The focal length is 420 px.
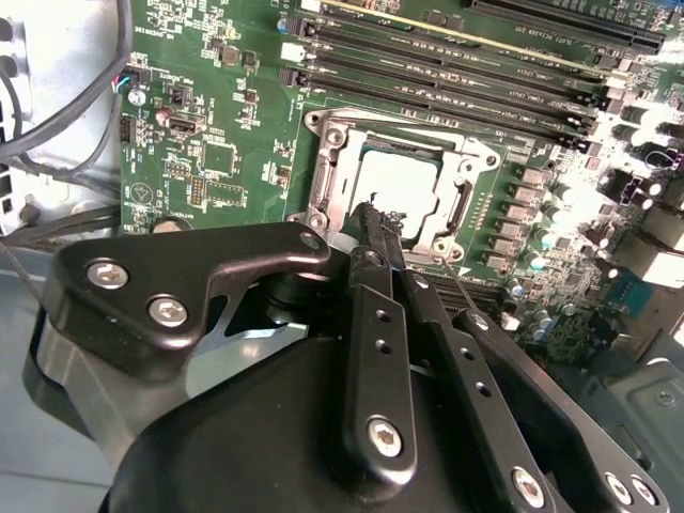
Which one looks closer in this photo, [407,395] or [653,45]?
[407,395]

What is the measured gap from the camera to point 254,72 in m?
0.202

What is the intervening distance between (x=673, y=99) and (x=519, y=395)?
0.197 metres

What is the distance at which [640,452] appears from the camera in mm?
199

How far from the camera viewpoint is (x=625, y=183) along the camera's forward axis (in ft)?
0.710

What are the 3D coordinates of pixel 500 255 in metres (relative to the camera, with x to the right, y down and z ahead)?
(0.091, 0.001, 0.241)

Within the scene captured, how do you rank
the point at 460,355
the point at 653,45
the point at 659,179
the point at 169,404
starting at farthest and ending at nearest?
the point at 659,179 > the point at 653,45 > the point at 460,355 > the point at 169,404

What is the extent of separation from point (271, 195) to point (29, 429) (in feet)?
0.572

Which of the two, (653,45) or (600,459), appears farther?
(653,45)

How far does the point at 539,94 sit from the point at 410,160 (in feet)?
0.226

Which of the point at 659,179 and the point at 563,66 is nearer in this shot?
the point at 563,66

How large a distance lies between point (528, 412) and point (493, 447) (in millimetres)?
34

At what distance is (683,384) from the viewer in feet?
0.680

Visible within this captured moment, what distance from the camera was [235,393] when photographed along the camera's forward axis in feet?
0.223

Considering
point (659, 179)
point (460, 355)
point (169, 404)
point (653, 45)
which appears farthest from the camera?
point (659, 179)

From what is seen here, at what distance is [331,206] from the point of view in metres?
0.225

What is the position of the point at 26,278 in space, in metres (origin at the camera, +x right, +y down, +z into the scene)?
(-0.170, 0.013, 0.226)

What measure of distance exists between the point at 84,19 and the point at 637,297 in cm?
33.3

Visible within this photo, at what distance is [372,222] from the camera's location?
0.555 ft

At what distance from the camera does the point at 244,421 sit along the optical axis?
0.209ft

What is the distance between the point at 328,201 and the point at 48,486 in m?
0.222

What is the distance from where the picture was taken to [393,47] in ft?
0.638

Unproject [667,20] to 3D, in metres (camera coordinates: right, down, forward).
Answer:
(0.148, -0.106, 0.190)
